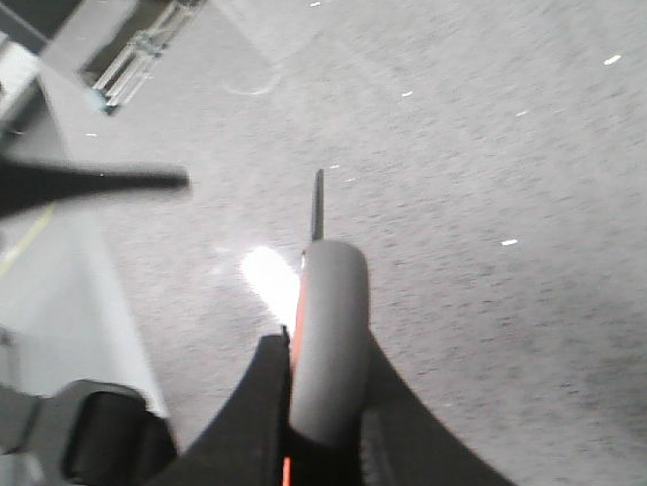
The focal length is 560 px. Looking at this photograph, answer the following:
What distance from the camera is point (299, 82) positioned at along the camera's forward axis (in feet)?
2.230

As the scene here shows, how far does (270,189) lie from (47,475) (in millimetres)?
322

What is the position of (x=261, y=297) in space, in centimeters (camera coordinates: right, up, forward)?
(-5.6, -5.0, 51.5)

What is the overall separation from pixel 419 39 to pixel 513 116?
0.178 m

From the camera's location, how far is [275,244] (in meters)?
0.542

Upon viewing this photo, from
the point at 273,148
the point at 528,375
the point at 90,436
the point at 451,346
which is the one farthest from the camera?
the point at 273,148

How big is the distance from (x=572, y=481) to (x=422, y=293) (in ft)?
0.494

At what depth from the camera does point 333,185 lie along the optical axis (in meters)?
0.535

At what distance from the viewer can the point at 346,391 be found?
8.3 cm

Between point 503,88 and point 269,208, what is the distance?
251mm

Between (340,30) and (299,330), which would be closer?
(299,330)

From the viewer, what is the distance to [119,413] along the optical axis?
18.22 inches

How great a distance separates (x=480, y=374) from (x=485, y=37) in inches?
12.39

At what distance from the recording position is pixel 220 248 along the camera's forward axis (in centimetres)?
59.8

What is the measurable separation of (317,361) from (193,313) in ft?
1.647

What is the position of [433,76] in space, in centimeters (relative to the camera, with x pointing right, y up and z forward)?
(10.3, 15.5, 52.6)

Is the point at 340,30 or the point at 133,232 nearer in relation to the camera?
the point at 340,30

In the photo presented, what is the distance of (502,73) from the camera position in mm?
473

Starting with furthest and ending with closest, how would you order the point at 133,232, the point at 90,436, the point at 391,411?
1. the point at 133,232
2. the point at 90,436
3. the point at 391,411

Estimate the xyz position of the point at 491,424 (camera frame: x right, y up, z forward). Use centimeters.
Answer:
(9.6, -10.3, 32.9)

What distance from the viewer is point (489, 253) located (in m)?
0.388

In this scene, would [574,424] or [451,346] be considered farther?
[451,346]

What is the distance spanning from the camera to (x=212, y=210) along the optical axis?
647 mm
